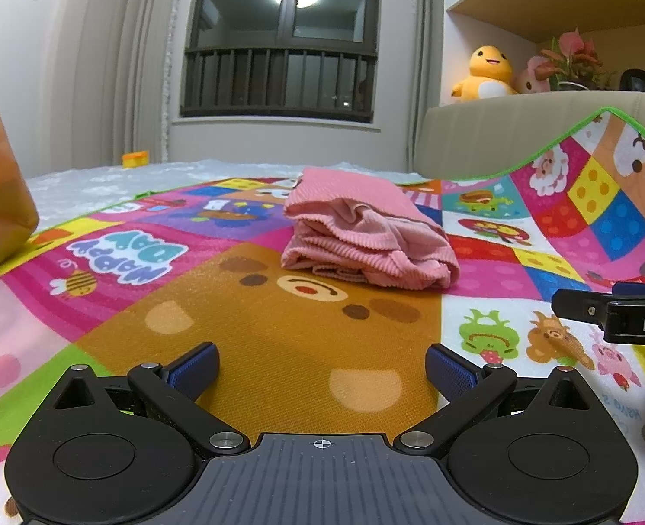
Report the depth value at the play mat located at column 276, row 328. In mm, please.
Close to 179mm.
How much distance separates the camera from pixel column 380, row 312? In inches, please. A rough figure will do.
It's 8in away.
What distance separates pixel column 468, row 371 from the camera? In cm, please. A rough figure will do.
The camera is 10cm from pixel column 468, row 371.
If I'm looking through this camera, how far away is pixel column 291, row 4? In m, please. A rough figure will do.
About 1.77m from the camera.
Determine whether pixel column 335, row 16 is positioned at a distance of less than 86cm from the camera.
Nope
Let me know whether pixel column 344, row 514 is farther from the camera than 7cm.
Nope
